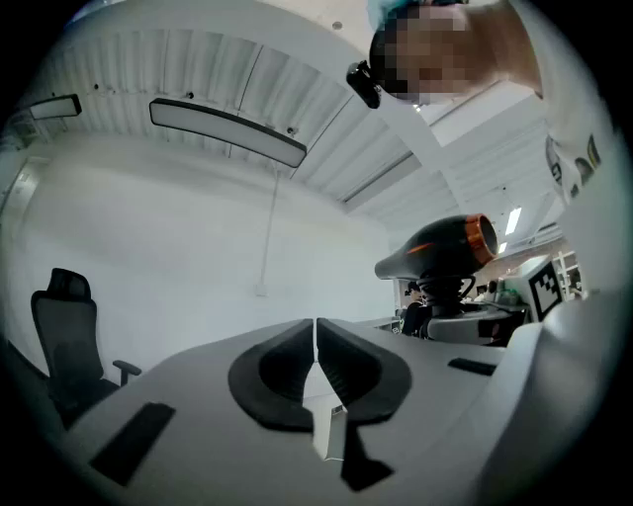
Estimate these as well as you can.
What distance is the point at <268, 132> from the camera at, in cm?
It's roughly 80.8 cm from the lens.
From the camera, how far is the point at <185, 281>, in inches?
Depth: 34.0 in.
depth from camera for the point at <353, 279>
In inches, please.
It's about 69.6 in away.
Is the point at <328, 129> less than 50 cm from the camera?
No.
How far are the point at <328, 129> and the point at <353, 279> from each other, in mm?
It's about 1600 mm.
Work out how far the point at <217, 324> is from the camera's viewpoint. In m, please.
Estimated at 0.898 m.
